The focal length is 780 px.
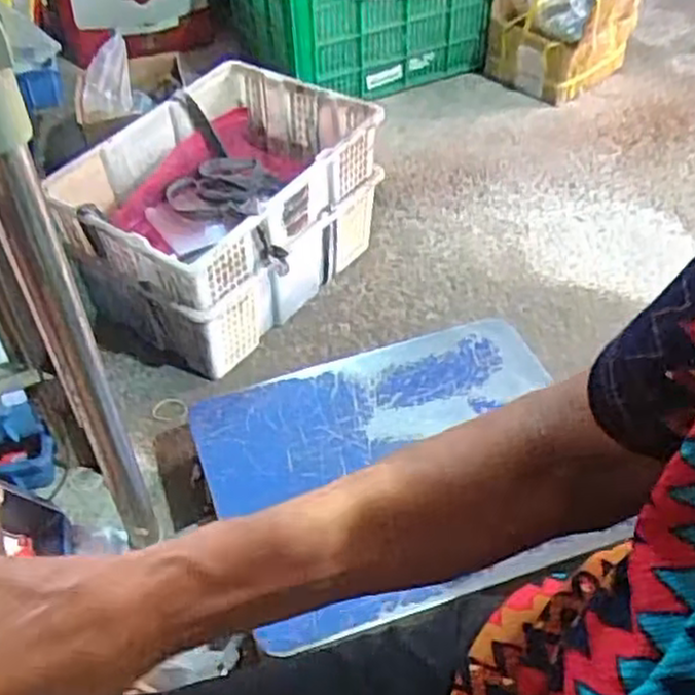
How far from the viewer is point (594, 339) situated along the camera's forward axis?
139.6 centimetres

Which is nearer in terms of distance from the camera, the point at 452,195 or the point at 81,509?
the point at 81,509

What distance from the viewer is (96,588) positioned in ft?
0.707

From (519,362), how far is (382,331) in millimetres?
318

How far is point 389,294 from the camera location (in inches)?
58.91

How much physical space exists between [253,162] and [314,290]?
0.342 m

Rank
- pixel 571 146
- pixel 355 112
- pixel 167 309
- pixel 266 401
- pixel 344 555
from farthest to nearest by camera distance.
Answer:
1. pixel 571 146
2. pixel 355 112
3. pixel 167 309
4. pixel 266 401
5. pixel 344 555

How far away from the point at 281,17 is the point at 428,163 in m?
0.635

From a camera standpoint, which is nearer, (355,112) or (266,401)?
(266,401)

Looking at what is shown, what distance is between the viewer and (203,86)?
1.565 m

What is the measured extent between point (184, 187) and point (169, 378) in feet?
1.389

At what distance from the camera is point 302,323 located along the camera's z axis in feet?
4.685

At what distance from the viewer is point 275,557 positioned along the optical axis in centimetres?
26.0

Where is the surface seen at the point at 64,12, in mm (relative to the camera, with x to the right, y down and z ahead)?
(-919, -1077, 2536)

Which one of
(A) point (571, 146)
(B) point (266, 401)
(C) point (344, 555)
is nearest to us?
(C) point (344, 555)

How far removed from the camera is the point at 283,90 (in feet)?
5.018

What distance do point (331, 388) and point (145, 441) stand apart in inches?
13.66

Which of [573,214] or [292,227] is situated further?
[573,214]

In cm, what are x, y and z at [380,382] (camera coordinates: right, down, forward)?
(4.7, 5.3, 113.2)

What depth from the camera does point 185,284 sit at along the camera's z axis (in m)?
1.164

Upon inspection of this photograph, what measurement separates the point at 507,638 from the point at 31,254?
483 mm

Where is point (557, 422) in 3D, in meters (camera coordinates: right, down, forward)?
(0.084, 0.030, 0.314)

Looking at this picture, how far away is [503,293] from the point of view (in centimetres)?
148.3
